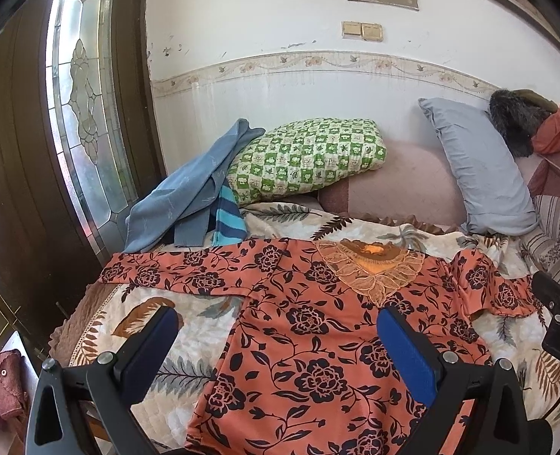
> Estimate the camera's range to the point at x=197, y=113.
1043 mm
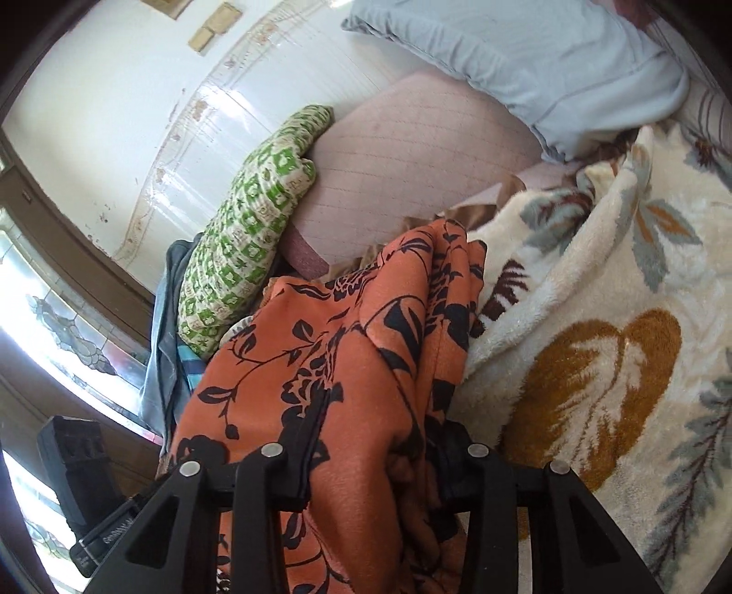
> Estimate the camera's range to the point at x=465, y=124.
330 mm
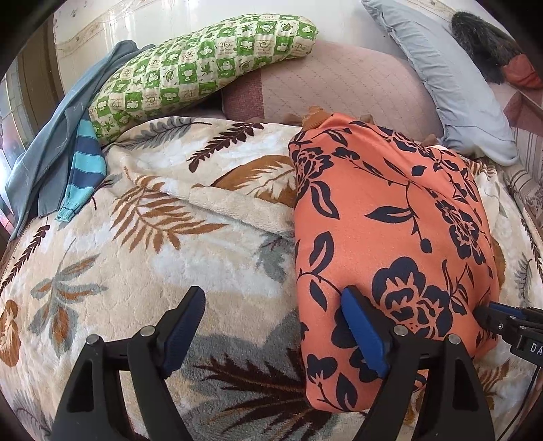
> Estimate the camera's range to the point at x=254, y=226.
200 mm
